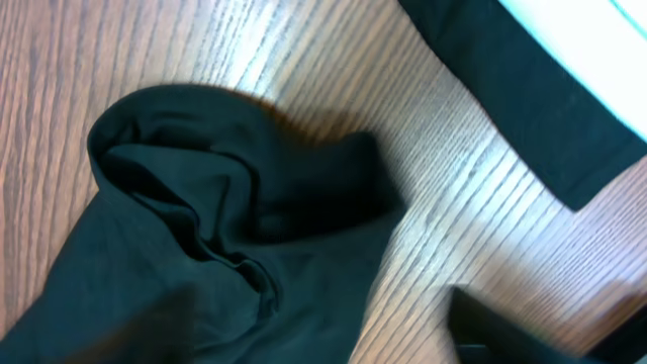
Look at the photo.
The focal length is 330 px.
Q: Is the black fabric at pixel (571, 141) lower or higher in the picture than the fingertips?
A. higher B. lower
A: A.
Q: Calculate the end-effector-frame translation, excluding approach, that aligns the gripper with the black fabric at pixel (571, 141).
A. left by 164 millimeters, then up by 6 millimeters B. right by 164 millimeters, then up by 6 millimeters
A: B.
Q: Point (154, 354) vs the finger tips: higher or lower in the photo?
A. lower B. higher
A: A.
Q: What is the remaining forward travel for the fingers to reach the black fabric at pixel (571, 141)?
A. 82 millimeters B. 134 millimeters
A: B.
